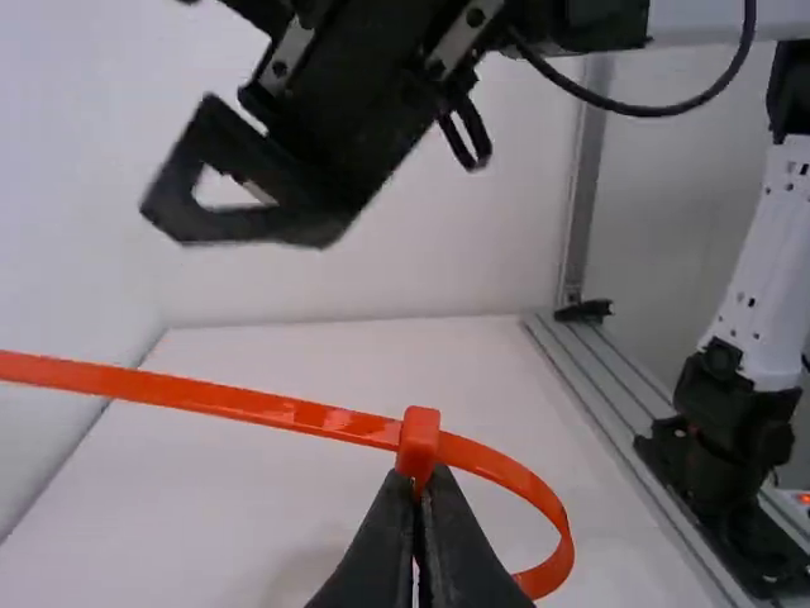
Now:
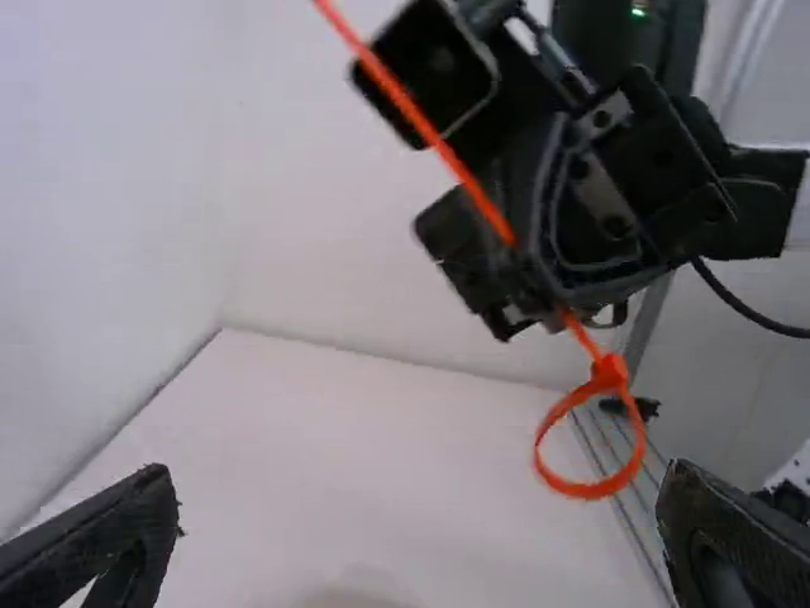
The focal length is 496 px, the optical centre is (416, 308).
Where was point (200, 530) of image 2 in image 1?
[164, 535]
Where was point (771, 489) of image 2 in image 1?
[703, 349]
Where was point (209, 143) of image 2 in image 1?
[81, 143]
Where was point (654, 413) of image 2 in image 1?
[608, 312]
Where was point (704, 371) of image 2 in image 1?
[646, 260]
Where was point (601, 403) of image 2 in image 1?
[556, 316]
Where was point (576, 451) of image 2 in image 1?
[536, 365]
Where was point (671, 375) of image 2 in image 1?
[616, 271]
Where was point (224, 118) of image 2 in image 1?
[92, 112]
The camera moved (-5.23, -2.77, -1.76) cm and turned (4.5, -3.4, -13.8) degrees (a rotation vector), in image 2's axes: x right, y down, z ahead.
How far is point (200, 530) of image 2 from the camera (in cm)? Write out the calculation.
Same point in image 1: (164, 535)
Lens distortion: small
With the camera's turn undone = (164, 535) rotated by (-4.5, 3.4, 13.8) degrees = (141, 511)
Disparity in x = 141 − 200 = -59 px
Pixels from centre = 141 − 416 = -275 px
Depth = (focal length × move right − pixels from centre × move ahead) ÷ disparity = (496 × (-5.23) − (-275) × (-1.76)) ÷ (-59) = (-2594.08 − 484) ÷ (-59) = -3078.08 ÷ (-59) = 52.2 cm
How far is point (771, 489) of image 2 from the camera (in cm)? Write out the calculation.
Same point in image 1: (703, 349)
Lens distortion: small
With the camera's turn undone = (703, 349) rotated by (-4.5, 3.4, 13.8) degrees = (724, 465)
Disparity in x = 724 − 771 = -47 px
Pixels from centre = 724 − 416 = 308 px
Depth = (focal length × move right − pixels from centre × move ahead) ÷ disparity = (496 × (-5.23) − 308 × (-1.76)) ÷ (-47) = (-2594.08 − (-542.08)) ÷ (-47) = -2052 ÷ (-47) = 43.7 cm
